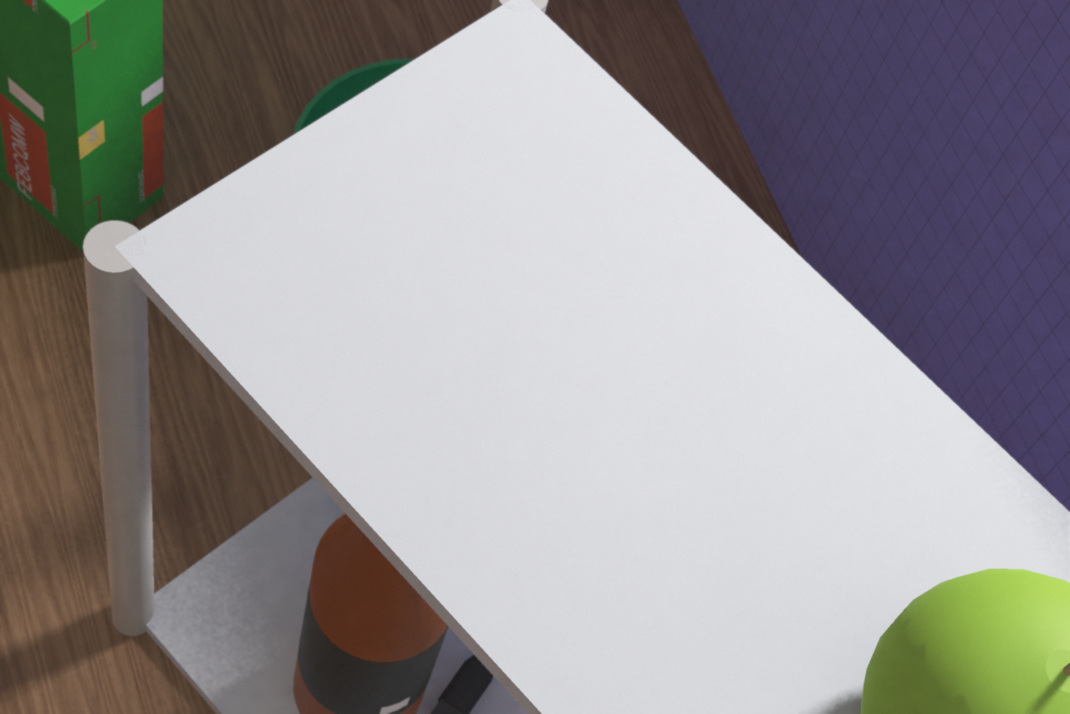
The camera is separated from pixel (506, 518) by 554 millimeters.
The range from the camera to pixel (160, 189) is 958 millimeters.
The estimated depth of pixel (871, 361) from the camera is 605 millimeters.
